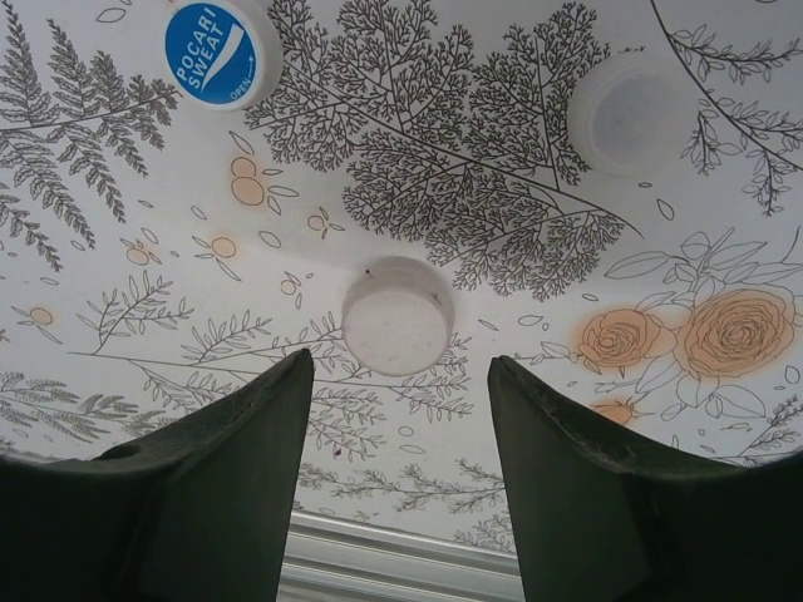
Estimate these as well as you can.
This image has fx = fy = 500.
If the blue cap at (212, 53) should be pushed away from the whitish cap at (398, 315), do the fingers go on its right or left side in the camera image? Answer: right
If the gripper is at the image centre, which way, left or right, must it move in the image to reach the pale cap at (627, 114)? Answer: right
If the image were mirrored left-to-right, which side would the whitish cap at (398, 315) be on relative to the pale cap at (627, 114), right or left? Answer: right
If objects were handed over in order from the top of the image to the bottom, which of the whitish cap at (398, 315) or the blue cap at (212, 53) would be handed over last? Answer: the whitish cap
